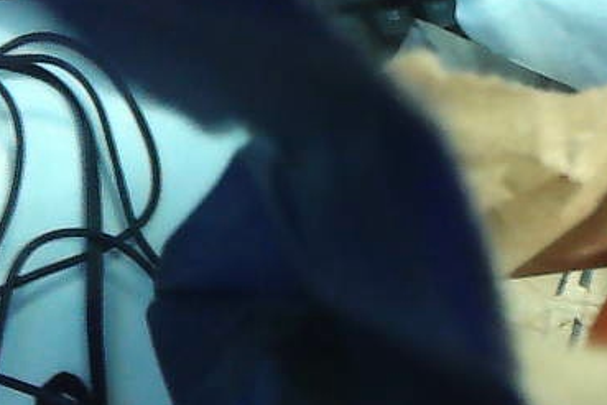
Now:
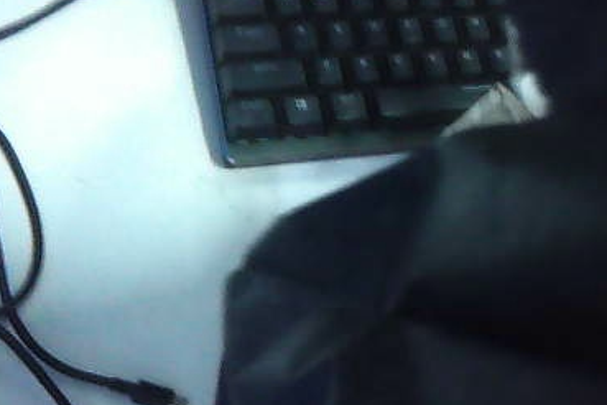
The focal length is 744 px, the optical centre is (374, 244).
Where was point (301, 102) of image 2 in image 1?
[394, 14]
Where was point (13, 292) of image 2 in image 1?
[137, 215]
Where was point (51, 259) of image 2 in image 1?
[167, 182]
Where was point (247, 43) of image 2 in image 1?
out of view
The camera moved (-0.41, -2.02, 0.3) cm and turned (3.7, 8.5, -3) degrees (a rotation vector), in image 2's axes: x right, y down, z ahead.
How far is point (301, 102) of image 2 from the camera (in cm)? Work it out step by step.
In image 1: (394, 14)
Lens distortion: small
With the camera's turn undone = (394, 14) rotated by (-3.7, -8.5, 3) degrees = (294, 63)
Disparity in y = 63 - 102 = -39 px
Pixels from centre = 63 - 244 = -181 px
Depth = (focal length * move down - pixels from centre * move ahead) / disparity = (744 * (-2.02) - (-181) * 0.3) / (-39) = (-1502.88 - (-54.3)) / (-39) = -1448.58 / (-39) = 37.1 cm
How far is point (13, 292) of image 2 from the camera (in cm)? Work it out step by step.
In image 1: (137, 215)
Lens distortion: small
With the camera's turn undone = (137, 215) rotated by (-3.7, -8.5, 3) degrees = (9, 247)
Disparity in y = 247 - 292 = -45 px
Pixels from centre = 247 - 244 = 3 px
Depth = (focal length * move down - pixels from centre * move ahead) / disparity = (744 * (-2.02) - 3 * 0.3) / (-45) = (-1502.88 - 0.9) / (-45) = -1503.78 / (-45) = 33.4 cm
